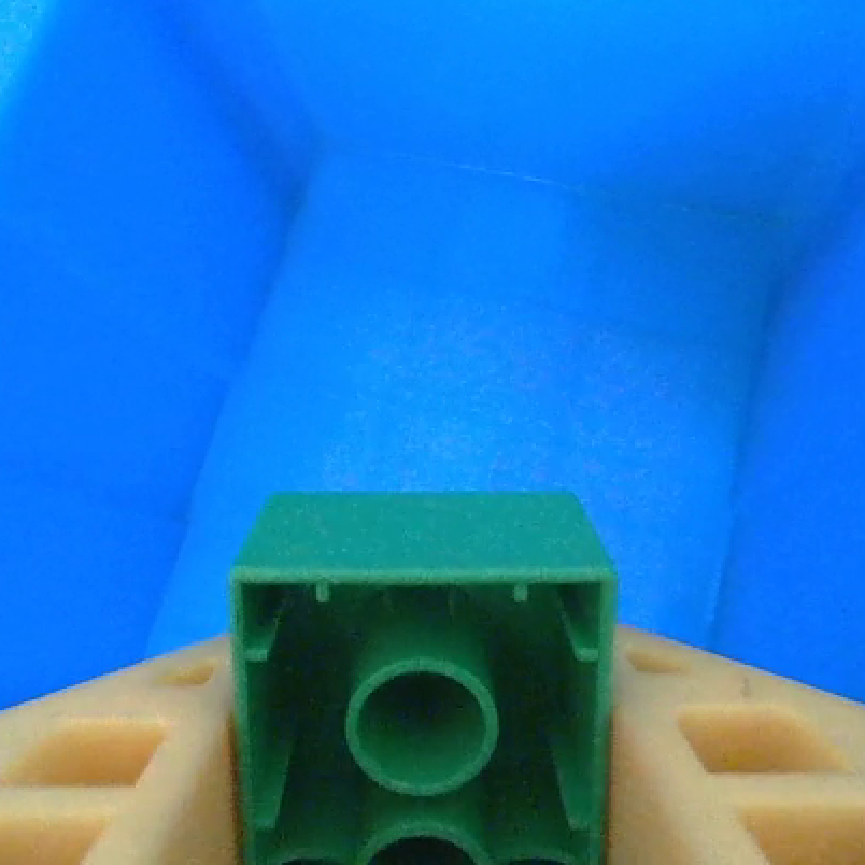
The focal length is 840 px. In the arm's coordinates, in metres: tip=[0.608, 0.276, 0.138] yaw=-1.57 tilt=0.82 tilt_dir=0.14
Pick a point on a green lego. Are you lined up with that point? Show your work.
Green lego: at (420, 659)
Going straight down, the gripper lands at: (423, 667)
Offset right in the picture ≈ 0.004 m
Offset up in the picture ≈ 0.001 m
Picture right, in the arm's axes = (cos(yaw), sin(yaw)) = (cos(-1.57), sin(-1.57)) = (0.001, -1.000)
Picture up, in the arm's axes = (-sin(yaw), cos(yaw)) = (1.000, 0.001)
Move = offset right × picture right + offset up × picture up = 0.004 × (0.001, -1.000) + 0.001 × (1.000, 0.001) = (0.001, -0.004) m
Target = tip + move = (0.608, 0.276) + (0.001, -0.004) = (0.609, 0.272) m
Distance to move = √(0.001² + (-0.004)²) = 0.004 m
Lined up (within 0.02 m)? 0.004 < 0.02, so yes
